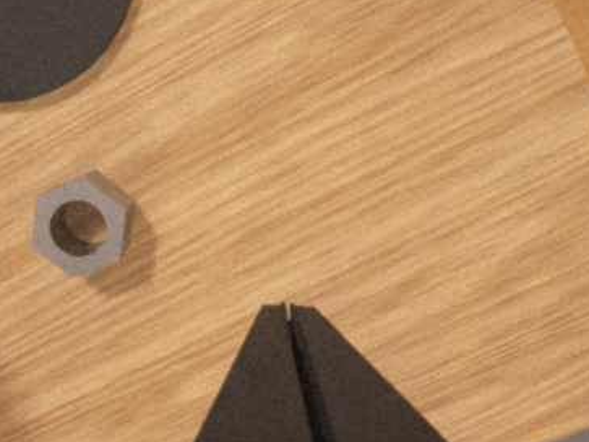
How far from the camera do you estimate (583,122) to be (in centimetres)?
17.2

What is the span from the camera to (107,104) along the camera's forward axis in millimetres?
160

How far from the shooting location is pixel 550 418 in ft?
0.642

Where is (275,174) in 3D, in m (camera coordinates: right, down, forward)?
(-0.006, -0.014, 0.169)

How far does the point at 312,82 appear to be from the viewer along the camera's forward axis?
0.535ft

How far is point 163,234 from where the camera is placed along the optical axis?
0.562ft

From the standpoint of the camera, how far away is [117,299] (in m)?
0.176

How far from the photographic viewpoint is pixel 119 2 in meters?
0.149

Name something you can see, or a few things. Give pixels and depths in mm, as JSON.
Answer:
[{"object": "nut", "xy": [67, 244], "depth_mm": 161}]

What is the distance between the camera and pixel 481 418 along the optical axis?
19.4 cm

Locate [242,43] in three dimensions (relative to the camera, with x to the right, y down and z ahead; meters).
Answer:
(-0.015, -0.051, 0.159)
